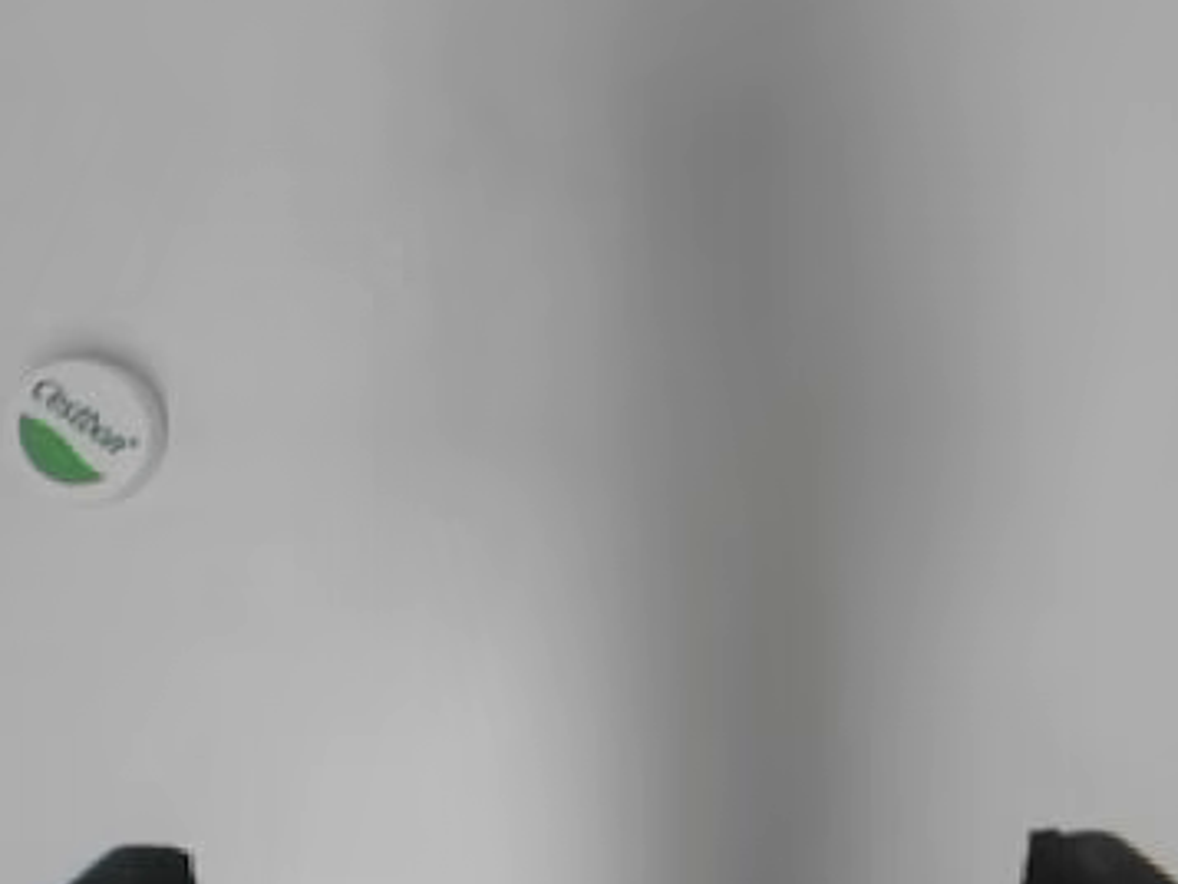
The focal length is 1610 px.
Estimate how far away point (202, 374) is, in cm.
35.0
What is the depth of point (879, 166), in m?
0.349
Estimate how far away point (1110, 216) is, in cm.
35.3
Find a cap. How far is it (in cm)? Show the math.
Pixel: (87, 430)
Opposite edges: (18, 425), (163, 425)
Apparent span = 163 − 18 = 145 px
Real span ≈ 3.0 cm
Distance from the camera = focal length × real span ÷ apparent span = 1610 × 3.0 ÷ 145 = 33.3 cm
